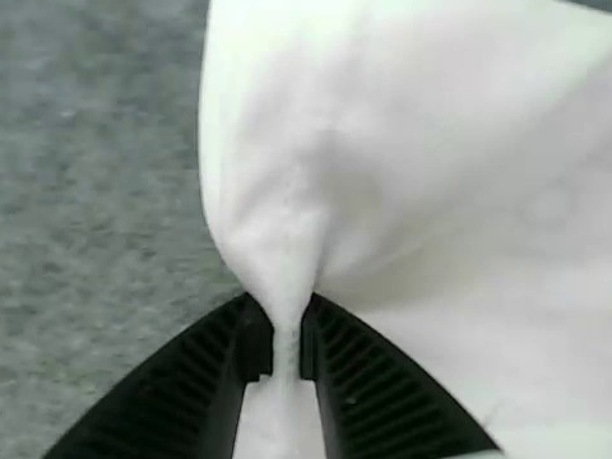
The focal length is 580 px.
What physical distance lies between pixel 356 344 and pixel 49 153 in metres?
0.07

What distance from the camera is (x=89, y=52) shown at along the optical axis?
0.10m

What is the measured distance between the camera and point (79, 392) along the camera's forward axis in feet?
0.48

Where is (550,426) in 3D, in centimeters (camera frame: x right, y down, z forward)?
(5.9, 4.7, 14.1)

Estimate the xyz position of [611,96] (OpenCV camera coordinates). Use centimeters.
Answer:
(5.3, -2.3, 10.0)

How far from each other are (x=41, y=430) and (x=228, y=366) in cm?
8.2

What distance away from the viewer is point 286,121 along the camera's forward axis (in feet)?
0.34

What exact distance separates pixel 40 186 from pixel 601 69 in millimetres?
105

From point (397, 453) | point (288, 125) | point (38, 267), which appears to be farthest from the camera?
point (38, 267)

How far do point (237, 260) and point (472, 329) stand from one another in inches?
2.13

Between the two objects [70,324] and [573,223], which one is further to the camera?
[70,324]

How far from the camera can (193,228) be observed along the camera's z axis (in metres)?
0.12

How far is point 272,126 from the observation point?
4.09 inches

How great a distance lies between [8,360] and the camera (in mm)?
141

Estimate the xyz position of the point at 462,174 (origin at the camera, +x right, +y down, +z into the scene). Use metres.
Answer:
(0.029, -0.010, 0.108)

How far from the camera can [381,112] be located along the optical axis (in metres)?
0.10

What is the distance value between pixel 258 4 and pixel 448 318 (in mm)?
76

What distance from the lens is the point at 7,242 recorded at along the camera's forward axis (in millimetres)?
122

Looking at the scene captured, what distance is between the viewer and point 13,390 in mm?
147

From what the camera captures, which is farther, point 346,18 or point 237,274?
point 237,274

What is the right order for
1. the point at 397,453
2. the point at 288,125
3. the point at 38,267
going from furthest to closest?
the point at 38,267 > the point at 288,125 > the point at 397,453

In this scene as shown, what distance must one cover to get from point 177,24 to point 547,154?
0.229 feet
